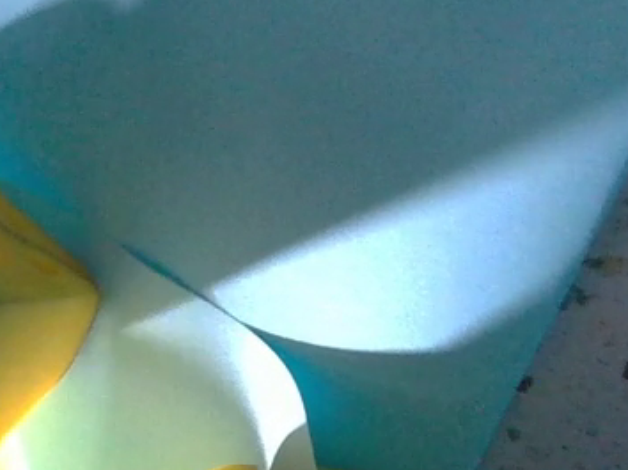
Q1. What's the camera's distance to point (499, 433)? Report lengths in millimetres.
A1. It's roughly 84 millimetres from the lens.

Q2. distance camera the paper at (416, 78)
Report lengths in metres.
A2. The depth is 0.08 metres.

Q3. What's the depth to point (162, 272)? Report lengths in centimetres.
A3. Close to 10 centimetres.

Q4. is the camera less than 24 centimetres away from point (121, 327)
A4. yes

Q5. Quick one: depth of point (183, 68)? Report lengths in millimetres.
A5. That's 94 millimetres.

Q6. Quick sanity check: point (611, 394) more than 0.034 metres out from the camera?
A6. yes

